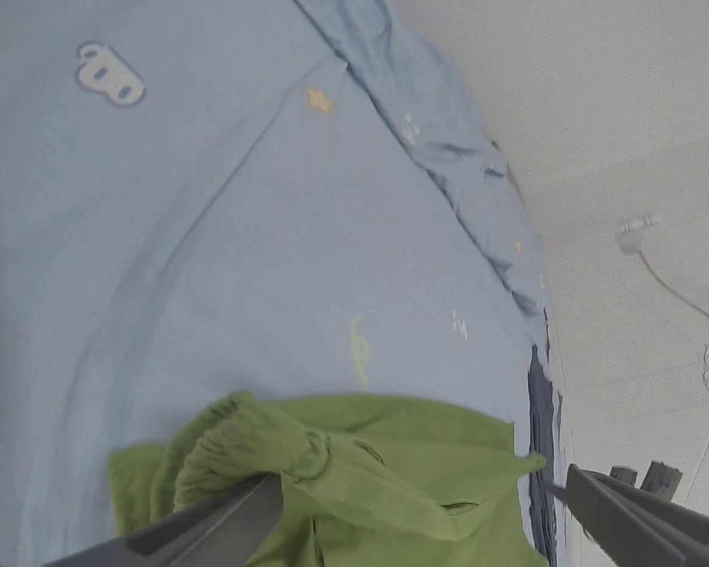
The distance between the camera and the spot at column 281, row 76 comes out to 10.0 inches.
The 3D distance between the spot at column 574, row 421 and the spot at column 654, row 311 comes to 19.2 inches.
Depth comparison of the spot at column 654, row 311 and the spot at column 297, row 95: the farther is the spot at column 654, row 311.
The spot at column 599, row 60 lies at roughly 36.3 inches from the camera.
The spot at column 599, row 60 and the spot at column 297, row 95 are 58.8 inches apart.
